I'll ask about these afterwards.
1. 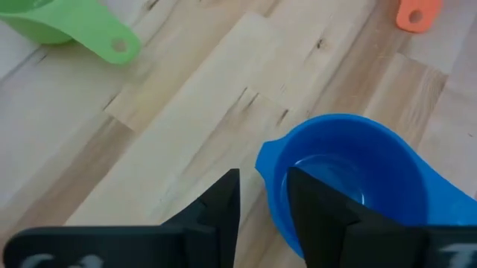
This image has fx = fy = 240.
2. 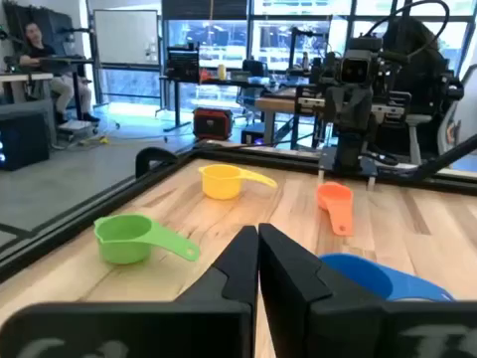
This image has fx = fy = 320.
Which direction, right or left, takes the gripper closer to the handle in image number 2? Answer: left
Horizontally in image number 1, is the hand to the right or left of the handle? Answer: left
